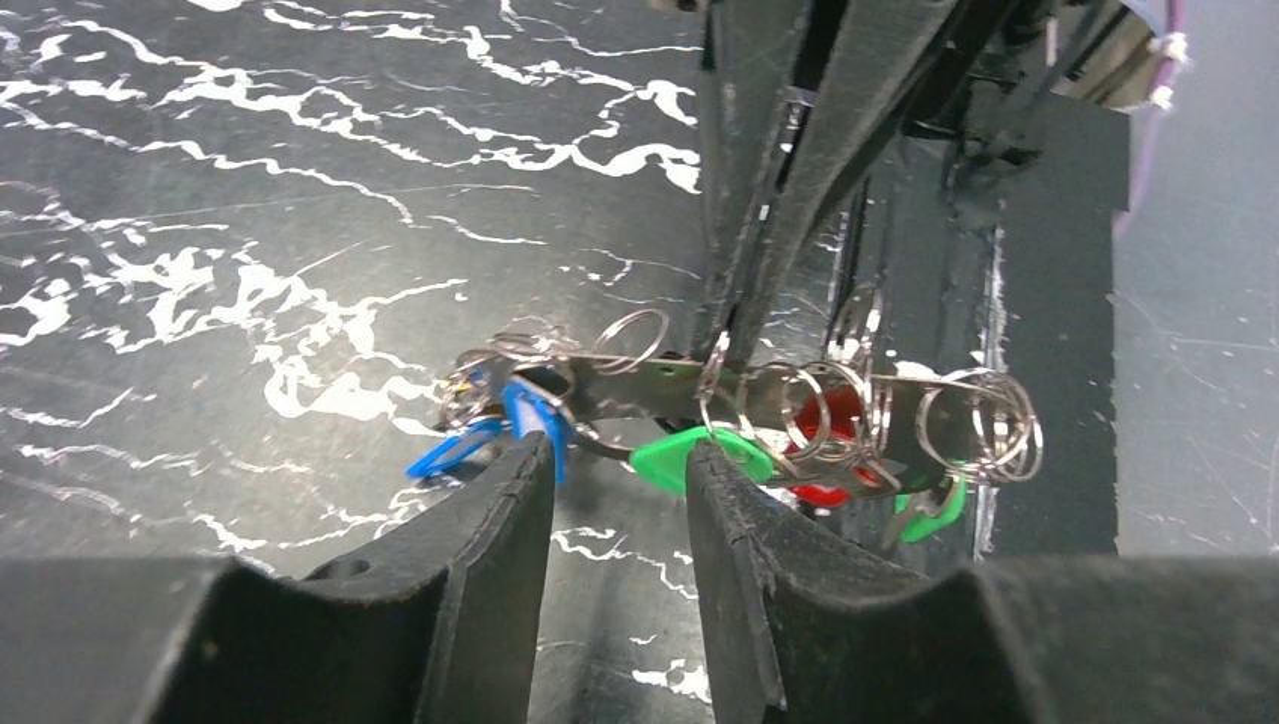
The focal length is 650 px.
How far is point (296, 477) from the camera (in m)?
0.249
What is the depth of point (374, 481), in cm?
25.0
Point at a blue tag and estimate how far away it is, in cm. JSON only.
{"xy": [530, 411], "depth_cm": 17.9}
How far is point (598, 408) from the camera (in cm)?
17.4
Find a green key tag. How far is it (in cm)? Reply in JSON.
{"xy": [659, 460], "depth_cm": 16.6}
